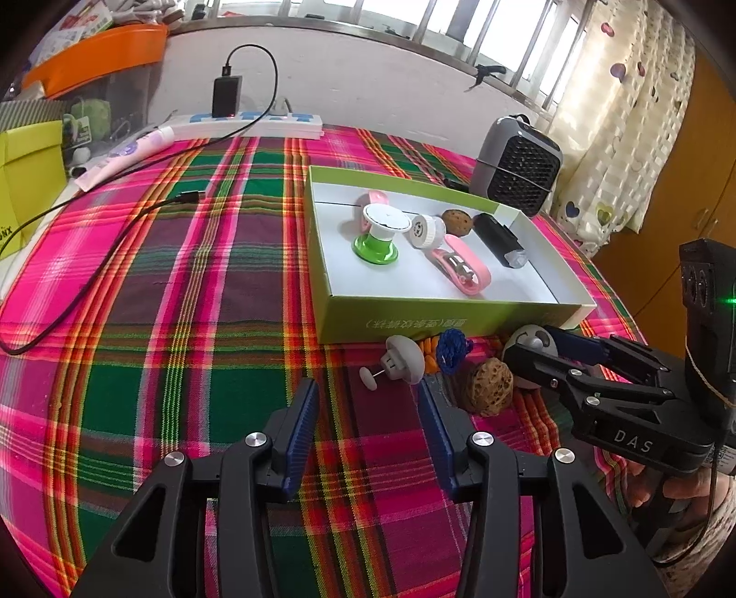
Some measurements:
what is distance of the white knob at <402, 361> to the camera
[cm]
Approx. 12.6 cm.
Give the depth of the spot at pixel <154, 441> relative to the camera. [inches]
Approx. 3.5 in.
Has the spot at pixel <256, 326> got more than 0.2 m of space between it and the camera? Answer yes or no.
No.
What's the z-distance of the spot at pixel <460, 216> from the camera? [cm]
Approx. 23.6 cm.
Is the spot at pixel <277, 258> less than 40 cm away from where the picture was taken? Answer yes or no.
Yes.
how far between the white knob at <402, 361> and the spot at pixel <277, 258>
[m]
Approx. 0.107 m.
